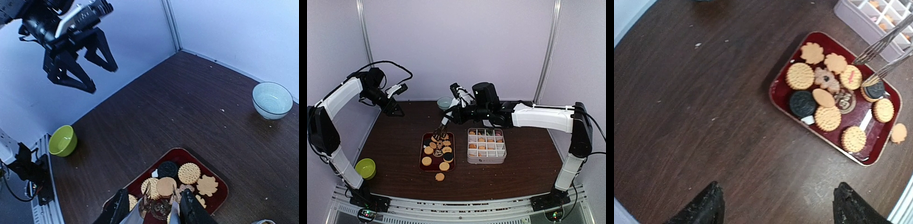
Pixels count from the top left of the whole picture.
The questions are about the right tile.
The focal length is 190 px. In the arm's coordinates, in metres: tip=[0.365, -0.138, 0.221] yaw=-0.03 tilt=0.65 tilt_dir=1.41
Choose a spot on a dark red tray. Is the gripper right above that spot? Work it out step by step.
Dark red tray: pixel (780, 95)
Going straight down, the gripper lands at: (766, 154)
Gap right in the image ≈ 0.024 m
Gap up in the image ≈ 0.100 m
Image right, in the arm's axes = (cos(yaw), sin(yaw)) = (cos(-0.03), sin(-0.03)) = (1.000, -0.030)
Image up, in the arm's axes = (-sin(yaw), cos(yaw)) = (0.030, 1.000)
Move = gap right * image right + gap up * image up = 0.024 * (1.000, -0.030) + 0.100 * (0.030, 1.000) = (0.027, 0.099) m
Goal = tip + move = (0.365, -0.138) + (0.027, 0.099) = (0.392, -0.039) m
Length of the move = sqrt(0.027^2 + 0.099^2) = 0.103 m
Lined up (within 0.02 m)? 0.103 >= 0.02, so no
